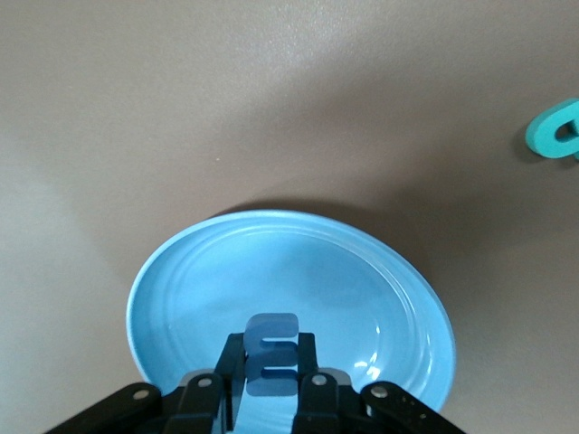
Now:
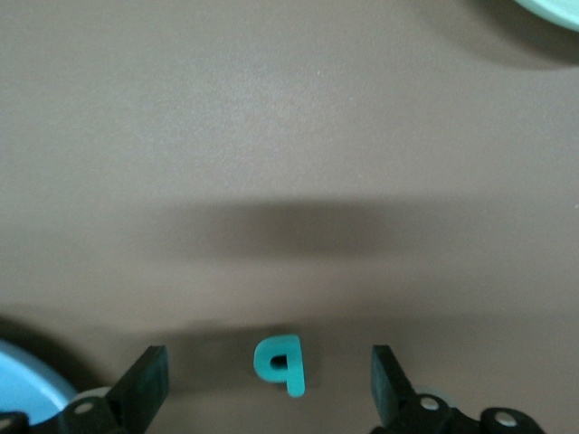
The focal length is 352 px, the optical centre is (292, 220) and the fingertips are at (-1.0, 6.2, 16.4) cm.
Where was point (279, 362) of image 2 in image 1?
[562, 133]
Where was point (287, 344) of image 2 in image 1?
[572, 108]
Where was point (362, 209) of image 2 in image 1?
out of view
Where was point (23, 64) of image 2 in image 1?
out of view
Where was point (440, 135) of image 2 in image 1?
out of view
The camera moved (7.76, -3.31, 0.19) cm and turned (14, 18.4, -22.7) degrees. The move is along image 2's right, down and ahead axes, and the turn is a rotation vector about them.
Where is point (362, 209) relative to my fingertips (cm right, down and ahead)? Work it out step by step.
Same point in image 1: out of view, so can't triangulate
Depth by eye ≈ 17.9 cm
Right of the camera = (x − centre x) × depth ÷ focal length = (362 − 292) × 17.9 ÷ 352 = 3.6 cm
Down from the camera = (y − centre y) × depth ÷ focal length = (209 − 220) × 17.9 ÷ 352 = -0.6 cm
Offset = (right, down, depth) − fingertips = (3.6, -0.6, 17.9) − (-1.0, 6.2, 16.4) = (4.6, -6.8, 1.5) cm
Between the fingers? no
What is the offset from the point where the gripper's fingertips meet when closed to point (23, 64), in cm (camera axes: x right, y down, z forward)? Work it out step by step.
Same point in image 1: out of view, so can't triangulate
Depth by eye ≈ 16.4 cm
Right of the camera ≈ -12.7 cm
Down from the camera ≈ -7.4 cm
Offset = (right, down, depth) − fingertips = (-12.7, -7.4, 16.4) − (-1.0, 6.2, 16.4) = (-11.7, -13.6, 0.0) cm
Between the fingers? no
